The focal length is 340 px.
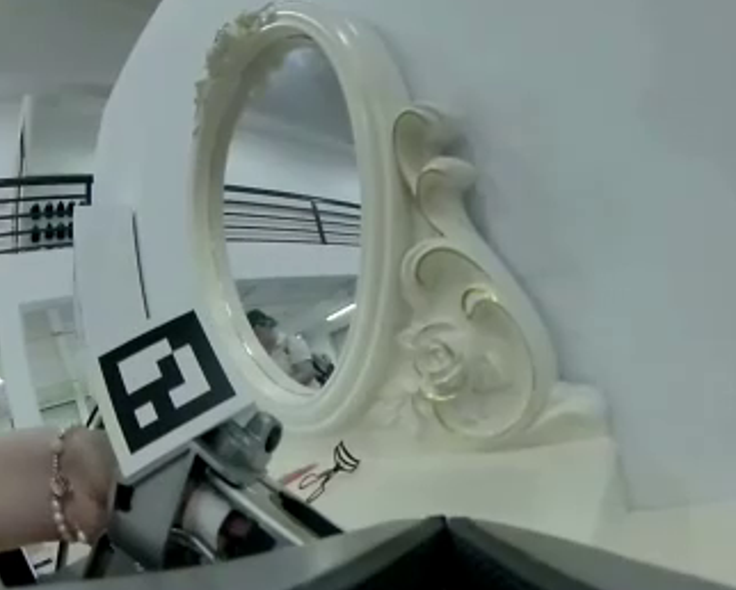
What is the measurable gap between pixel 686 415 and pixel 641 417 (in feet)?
0.123

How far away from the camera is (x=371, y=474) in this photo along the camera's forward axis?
1.104 feet

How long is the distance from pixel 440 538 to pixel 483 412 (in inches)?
8.31

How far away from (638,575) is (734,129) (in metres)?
0.300

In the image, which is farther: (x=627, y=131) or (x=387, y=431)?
(x=387, y=431)

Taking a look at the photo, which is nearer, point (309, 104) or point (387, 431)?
point (387, 431)

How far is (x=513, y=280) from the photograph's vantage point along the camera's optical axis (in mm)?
270

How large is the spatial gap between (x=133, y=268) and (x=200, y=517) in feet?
5.007

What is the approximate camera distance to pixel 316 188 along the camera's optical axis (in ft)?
1.608

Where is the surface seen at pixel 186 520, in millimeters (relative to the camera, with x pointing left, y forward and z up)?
(87, 133, -96)

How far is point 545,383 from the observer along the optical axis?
0.236 m

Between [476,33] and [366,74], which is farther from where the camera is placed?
[366,74]

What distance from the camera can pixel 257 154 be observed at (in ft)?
1.984

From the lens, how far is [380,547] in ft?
0.250

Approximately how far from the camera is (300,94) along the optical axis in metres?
0.504

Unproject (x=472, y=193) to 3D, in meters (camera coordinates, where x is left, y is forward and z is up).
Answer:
(-0.096, 0.317, 0.100)

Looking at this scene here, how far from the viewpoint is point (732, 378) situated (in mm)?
158

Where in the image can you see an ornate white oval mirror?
(280,216)
